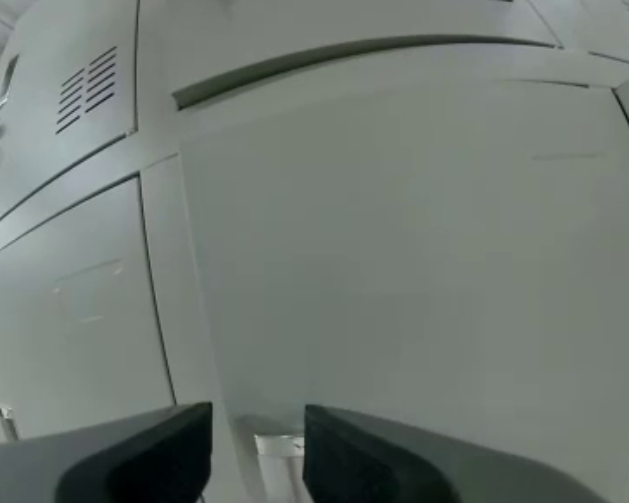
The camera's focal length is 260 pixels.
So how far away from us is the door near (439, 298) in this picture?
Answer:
Somewhere near 0.112 m.
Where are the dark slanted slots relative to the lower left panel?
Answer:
The slots are on the panel above the lower left one.
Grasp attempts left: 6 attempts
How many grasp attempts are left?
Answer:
6 attempts
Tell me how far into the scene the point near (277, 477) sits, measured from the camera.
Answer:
About 0.103 m.
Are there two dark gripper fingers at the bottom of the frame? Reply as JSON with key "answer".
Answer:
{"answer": "yes"}
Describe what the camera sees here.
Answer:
A close wrist-camera view of pale grey-green panels with dark seams and a set of slots at upper left, with dark gripper fingers along the bottom edge.
